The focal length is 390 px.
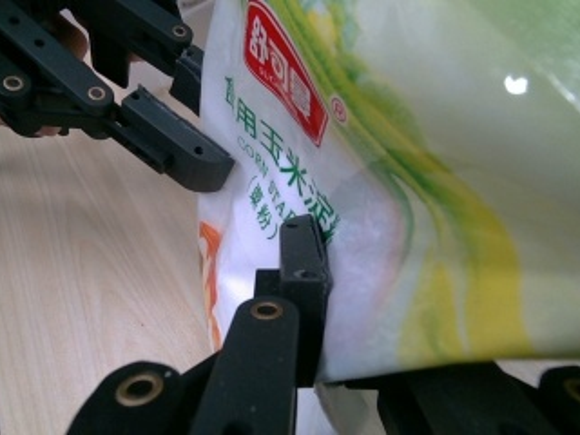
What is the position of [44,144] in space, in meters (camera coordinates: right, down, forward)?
(-0.195, -0.058, 0.305)

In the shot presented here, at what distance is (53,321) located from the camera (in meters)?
0.214

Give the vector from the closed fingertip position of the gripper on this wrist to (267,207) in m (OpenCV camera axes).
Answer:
(-0.013, -0.012, 0.017)

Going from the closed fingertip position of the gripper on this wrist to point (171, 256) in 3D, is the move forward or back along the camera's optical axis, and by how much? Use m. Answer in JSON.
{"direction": "forward", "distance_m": 0.113}

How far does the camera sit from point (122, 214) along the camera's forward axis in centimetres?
24.9

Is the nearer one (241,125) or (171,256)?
(241,125)

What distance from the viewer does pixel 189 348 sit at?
0.193 metres

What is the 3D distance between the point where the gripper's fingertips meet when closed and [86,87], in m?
0.091

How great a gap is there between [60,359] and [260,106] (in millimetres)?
174

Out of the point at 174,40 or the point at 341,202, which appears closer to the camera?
the point at 341,202

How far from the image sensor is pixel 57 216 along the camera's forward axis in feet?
0.847

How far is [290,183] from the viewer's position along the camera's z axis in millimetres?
115

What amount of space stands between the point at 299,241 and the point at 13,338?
0.205m

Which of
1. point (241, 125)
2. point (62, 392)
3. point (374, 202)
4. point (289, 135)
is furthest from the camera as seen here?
point (62, 392)

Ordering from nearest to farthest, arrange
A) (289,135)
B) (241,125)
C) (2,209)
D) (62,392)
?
(289,135) < (241,125) < (62,392) < (2,209)

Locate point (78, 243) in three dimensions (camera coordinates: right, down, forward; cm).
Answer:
(-13.2, 1.6, 24.2)

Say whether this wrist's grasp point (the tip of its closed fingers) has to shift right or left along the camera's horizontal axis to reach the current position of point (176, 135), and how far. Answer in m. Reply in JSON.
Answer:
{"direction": "left", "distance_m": 0.043}

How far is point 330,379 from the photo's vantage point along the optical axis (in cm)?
7.5

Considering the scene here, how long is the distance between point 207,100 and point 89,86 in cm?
4.0

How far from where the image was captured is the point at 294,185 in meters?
0.114

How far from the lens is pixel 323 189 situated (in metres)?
0.098

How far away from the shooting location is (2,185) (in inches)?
11.22

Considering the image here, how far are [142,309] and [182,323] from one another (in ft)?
0.085

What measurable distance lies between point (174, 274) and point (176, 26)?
12.7 centimetres

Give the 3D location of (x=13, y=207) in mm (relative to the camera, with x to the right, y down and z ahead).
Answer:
(-195, -7, 270)
